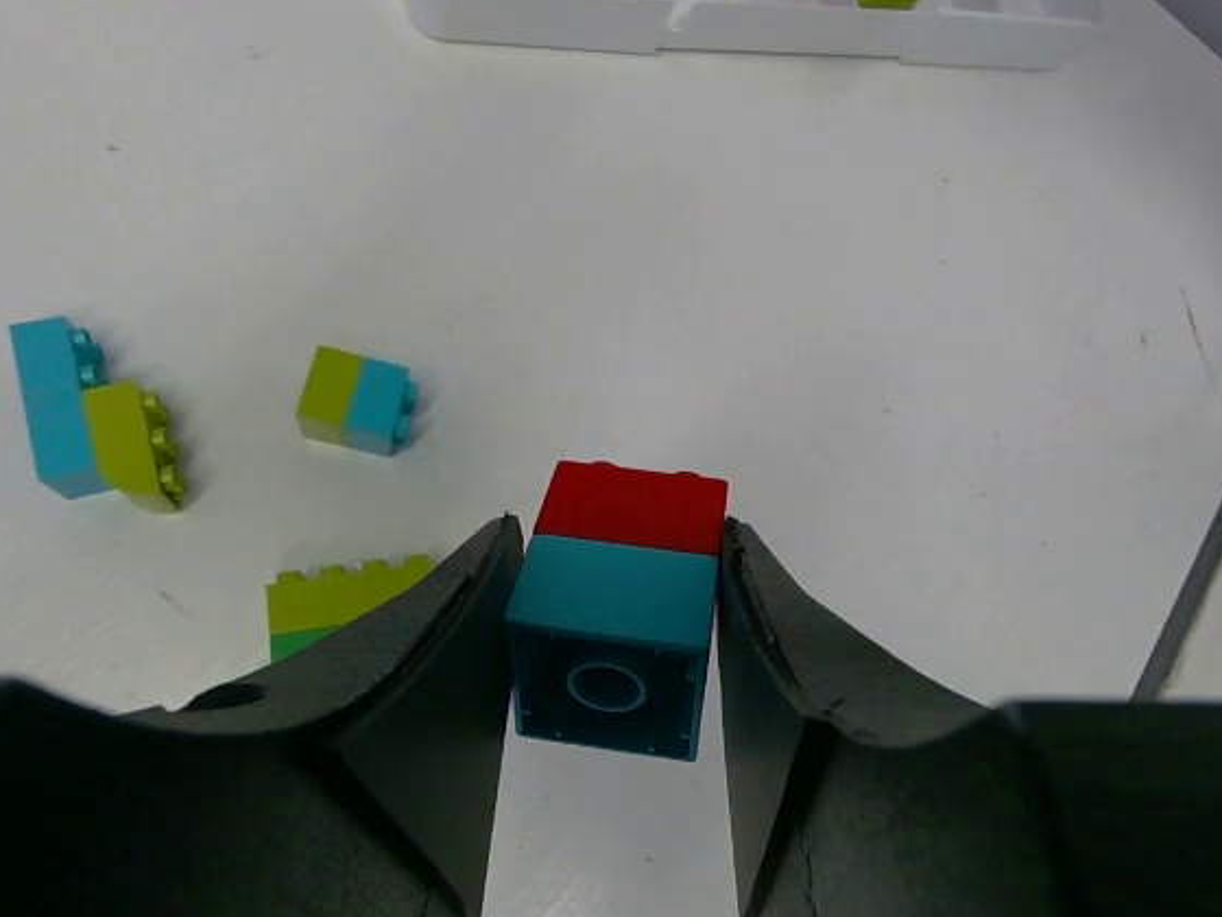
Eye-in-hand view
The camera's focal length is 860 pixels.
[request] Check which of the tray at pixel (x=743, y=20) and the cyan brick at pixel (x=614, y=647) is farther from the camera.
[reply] The tray.
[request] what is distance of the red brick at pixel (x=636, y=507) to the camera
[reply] Around 14.4 centimeters.
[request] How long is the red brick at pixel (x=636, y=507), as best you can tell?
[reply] Around 3.0 centimeters.
